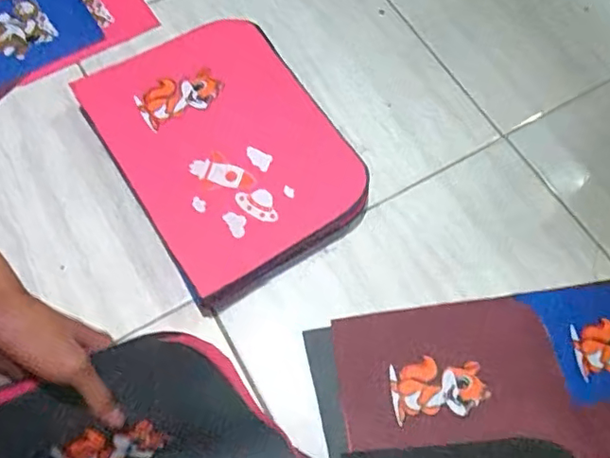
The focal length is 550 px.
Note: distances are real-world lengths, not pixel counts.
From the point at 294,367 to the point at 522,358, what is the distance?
0.755 ft

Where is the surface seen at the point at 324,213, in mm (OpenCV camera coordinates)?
(21, -16, 574)

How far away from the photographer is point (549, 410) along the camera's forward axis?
0.532 meters

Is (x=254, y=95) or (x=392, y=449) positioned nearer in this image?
(x=392, y=449)

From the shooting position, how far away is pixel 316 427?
527 millimetres

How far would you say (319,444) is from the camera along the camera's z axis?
1.702 ft

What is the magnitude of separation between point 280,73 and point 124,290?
31.8 centimetres

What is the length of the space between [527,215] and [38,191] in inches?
22.16

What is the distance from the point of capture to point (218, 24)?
0.749 metres

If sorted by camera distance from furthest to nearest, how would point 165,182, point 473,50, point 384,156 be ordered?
point 473,50
point 384,156
point 165,182

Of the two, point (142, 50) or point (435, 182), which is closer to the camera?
point (435, 182)

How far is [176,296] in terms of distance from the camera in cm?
58.2

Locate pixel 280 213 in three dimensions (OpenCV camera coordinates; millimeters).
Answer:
(-26, -16, 581)

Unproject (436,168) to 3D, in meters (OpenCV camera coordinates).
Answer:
(0.157, -0.072, 0.659)

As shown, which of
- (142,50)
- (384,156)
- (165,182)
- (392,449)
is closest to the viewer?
(392,449)

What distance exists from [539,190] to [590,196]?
6.85 inches

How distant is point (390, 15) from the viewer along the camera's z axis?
79.6 centimetres

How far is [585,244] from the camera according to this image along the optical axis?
631mm

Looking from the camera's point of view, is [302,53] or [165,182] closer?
[165,182]

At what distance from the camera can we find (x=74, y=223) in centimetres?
62.2

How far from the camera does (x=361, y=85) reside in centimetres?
72.9

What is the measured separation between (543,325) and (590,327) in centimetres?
5.0

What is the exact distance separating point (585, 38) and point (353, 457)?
0.732 metres
